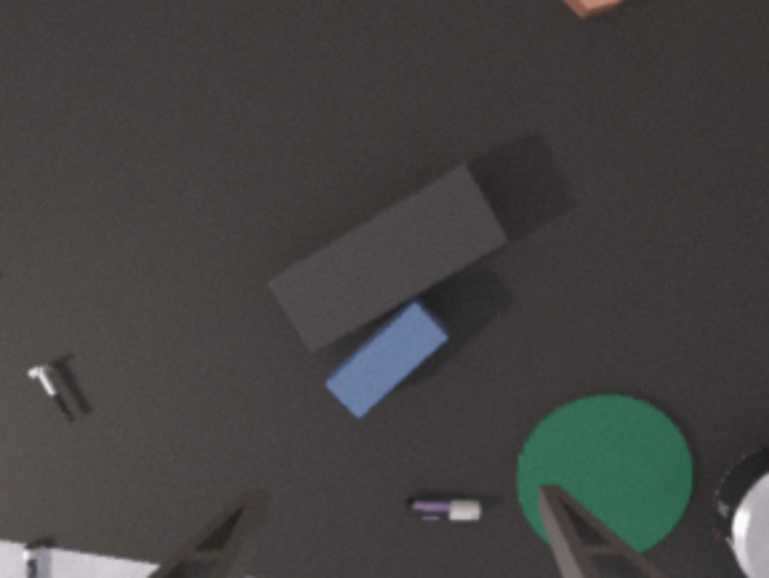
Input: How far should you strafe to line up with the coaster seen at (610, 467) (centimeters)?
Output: Probably 12.3 cm right.
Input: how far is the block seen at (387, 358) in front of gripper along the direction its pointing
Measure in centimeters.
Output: 24.5 cm ahead.
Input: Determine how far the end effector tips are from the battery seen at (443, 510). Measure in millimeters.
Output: It measures 296 mm.
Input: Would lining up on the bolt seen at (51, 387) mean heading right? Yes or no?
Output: no
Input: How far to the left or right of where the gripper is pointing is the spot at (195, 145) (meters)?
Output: 0.116 m left, more or less.
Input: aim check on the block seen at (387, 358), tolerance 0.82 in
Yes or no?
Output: no
